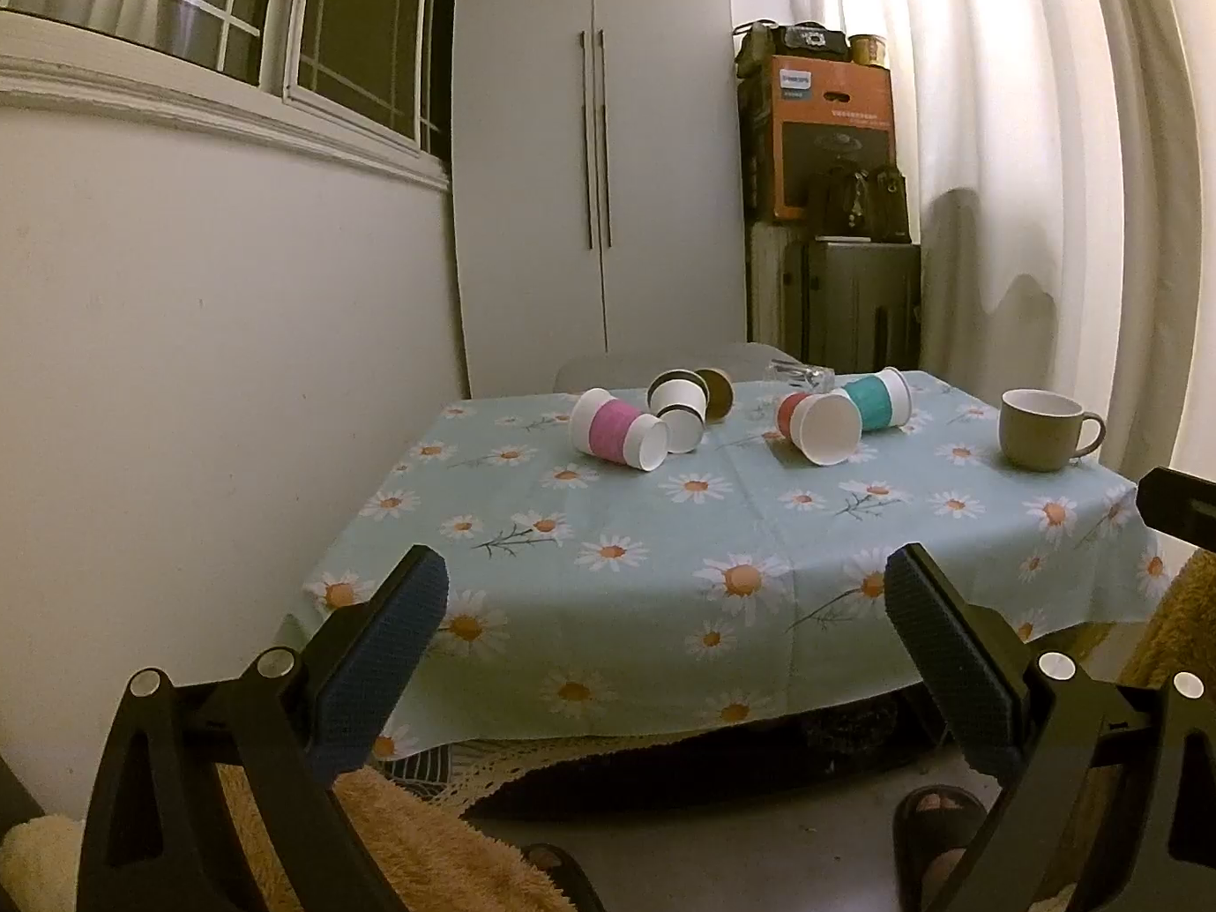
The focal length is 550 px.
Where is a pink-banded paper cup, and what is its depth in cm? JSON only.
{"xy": [609, 427], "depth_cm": 54.7}
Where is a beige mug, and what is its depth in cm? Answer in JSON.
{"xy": [1040, 423], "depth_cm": 45.6}
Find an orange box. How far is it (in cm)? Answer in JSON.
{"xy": [809, 116], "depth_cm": 146.1}
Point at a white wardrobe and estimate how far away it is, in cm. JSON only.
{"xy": [594, 137], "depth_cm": 167.8}
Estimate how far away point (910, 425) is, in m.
0.638
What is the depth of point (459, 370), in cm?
187.7
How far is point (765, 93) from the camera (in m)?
1.494
